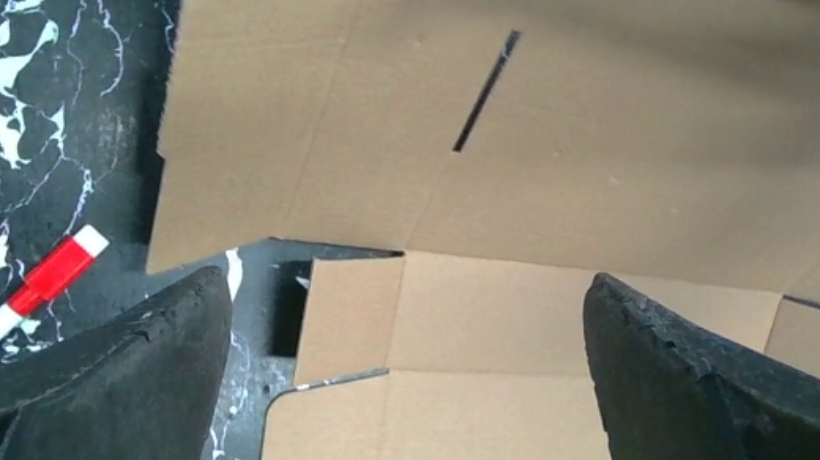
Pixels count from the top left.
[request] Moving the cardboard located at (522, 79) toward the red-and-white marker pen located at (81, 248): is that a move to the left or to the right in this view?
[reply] Left.
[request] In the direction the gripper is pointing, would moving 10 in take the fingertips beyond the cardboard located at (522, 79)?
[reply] Yep.
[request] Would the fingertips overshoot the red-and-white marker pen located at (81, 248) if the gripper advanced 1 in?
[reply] Nope.
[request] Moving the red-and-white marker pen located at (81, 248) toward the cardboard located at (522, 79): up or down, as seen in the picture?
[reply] Up.
